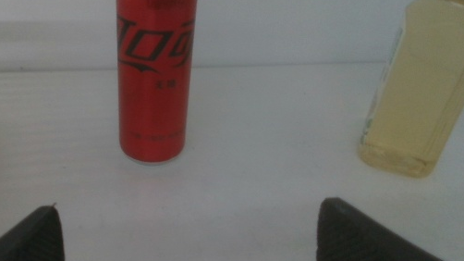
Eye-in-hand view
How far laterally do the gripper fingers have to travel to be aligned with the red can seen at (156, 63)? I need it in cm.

1.6 cm left

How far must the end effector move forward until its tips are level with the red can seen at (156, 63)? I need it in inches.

approx. 7.2 in

